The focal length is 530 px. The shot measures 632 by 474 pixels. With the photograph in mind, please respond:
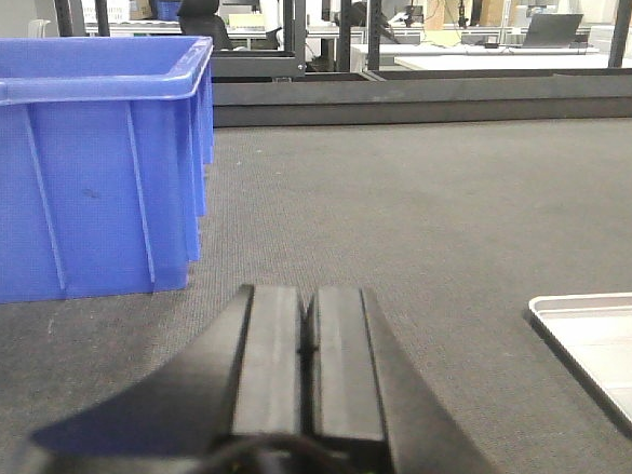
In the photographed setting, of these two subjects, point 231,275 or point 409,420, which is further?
point 231,275

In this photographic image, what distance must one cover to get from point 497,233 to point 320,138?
1.394 feet

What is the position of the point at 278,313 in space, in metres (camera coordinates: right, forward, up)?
(-0.007, 0.104, -0.015)

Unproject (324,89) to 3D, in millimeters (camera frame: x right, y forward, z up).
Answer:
(16, 983, 275)

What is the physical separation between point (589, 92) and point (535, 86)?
0.120 m

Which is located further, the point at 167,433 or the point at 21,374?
the point at 21,374

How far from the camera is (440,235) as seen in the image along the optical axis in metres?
0.540

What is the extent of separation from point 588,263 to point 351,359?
0.469m

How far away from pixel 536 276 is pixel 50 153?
39.2 centimetres

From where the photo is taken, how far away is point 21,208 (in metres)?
0.371

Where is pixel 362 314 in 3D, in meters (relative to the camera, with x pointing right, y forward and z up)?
(0.009, 0.102, -0.015)

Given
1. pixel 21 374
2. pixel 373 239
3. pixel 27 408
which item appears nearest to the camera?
pixel 27 408

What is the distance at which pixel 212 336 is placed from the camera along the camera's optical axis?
94mm

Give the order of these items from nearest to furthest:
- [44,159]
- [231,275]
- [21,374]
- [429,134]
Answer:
[21,374] < [44,159] < [231,275] < [429,134]

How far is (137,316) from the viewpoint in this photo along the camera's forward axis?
39.2 centimetres

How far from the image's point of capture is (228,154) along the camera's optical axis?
0.792m

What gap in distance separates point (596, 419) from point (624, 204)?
40.9 centimetres

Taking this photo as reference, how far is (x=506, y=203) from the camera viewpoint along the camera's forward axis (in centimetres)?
63.4

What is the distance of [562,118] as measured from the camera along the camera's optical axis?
1.082 m

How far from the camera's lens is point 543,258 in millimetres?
501

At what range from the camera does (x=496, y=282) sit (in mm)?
455

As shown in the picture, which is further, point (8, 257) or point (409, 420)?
point (8, 257)

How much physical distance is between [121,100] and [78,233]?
106 mm
